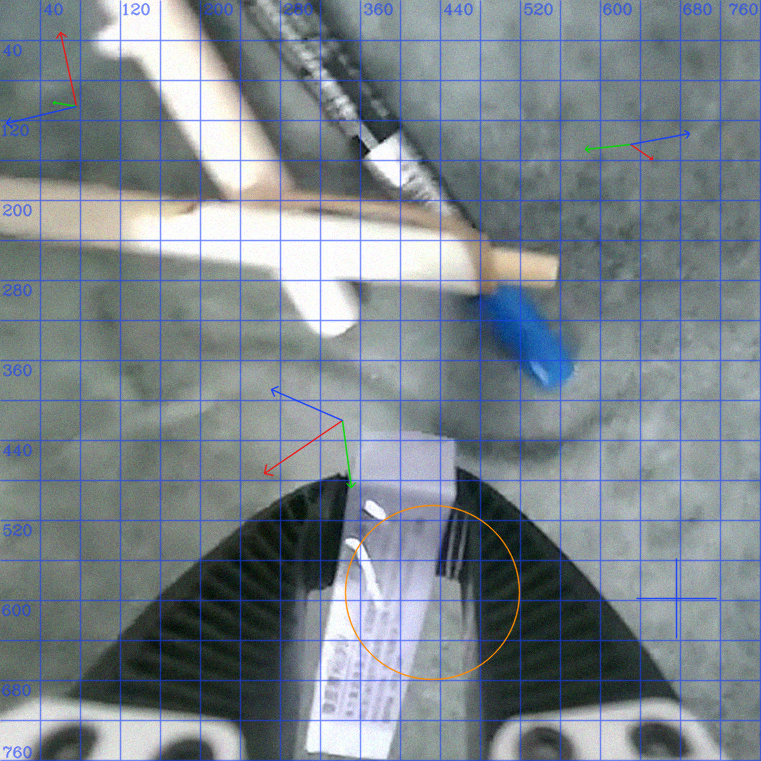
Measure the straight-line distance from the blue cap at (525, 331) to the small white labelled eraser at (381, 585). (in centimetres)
6 centimetres.

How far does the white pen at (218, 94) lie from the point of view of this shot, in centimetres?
13 centimetres.

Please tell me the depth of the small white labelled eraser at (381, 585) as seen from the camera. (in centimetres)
12 centimetres.

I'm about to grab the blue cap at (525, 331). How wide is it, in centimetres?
1 centimetre.

